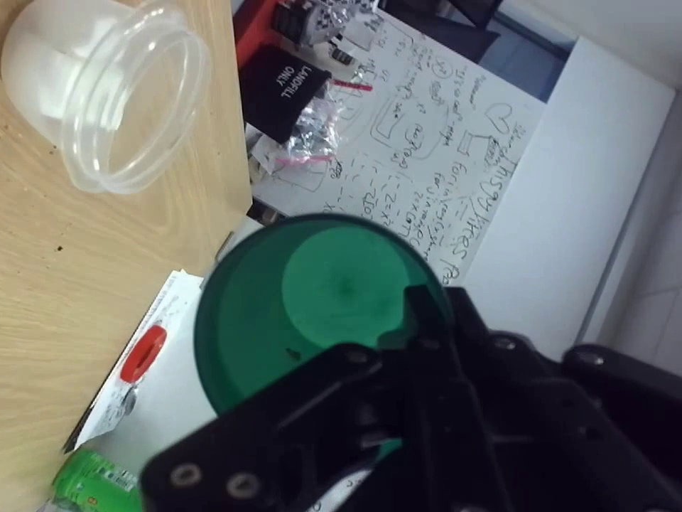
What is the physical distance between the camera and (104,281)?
514 millimetres

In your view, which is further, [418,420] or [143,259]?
[143,259]

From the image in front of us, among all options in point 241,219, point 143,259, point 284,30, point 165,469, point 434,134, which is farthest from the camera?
point 434,134

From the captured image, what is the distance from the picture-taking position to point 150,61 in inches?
10.21

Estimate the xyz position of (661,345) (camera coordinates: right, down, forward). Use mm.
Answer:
(2256, 629, 3654)

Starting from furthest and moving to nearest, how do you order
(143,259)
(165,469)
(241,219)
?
1. (241,219)
2. (143,259)
3. (165,469)

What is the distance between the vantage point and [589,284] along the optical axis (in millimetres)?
4301

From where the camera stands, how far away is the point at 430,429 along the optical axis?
8.9 cm

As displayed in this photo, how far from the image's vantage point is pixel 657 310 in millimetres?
3872

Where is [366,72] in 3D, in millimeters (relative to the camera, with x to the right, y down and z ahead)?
(71, -515, 1470)

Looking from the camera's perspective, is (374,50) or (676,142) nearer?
(374,50)

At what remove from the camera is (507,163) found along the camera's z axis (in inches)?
65.11

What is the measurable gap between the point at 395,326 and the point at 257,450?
106mm

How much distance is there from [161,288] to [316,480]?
654 millimetres

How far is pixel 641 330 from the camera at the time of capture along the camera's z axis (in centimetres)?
395.7

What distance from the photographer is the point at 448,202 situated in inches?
62.35

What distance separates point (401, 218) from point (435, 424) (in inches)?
57.74

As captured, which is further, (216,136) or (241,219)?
(241,219)

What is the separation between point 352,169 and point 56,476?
41.88 inches

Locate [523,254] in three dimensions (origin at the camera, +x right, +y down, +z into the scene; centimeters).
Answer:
(150.7, -0.8, 428.3)

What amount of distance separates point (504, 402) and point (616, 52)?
5.420 metres

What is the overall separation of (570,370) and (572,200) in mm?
4717

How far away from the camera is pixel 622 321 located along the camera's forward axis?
13.876ft
